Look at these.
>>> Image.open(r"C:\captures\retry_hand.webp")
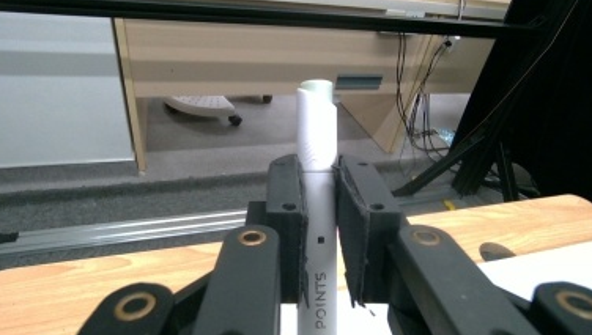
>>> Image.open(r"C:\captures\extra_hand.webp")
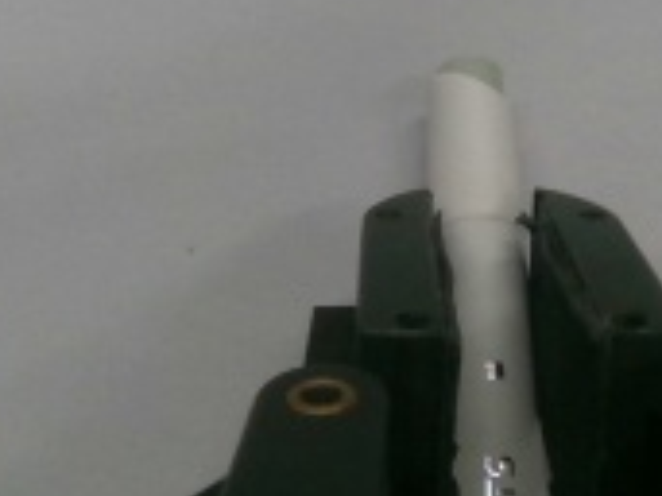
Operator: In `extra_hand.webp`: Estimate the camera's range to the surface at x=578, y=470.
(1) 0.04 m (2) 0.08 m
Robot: 2
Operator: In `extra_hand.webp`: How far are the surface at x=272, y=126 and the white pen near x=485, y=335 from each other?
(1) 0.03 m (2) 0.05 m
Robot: 2
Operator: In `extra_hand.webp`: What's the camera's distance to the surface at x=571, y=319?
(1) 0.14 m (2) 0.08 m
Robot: 2
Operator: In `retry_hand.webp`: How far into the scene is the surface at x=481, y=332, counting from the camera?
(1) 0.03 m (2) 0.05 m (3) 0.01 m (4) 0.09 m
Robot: 2
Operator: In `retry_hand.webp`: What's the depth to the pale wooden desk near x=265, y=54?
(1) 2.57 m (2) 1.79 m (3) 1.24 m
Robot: 3
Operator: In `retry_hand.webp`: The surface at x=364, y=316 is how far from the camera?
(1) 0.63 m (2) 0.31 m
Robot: 2
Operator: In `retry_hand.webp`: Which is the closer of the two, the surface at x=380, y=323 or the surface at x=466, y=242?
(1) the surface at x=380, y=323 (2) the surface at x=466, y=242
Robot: 1
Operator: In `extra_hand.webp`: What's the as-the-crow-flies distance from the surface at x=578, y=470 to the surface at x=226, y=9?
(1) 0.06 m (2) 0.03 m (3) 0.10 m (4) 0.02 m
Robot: 3
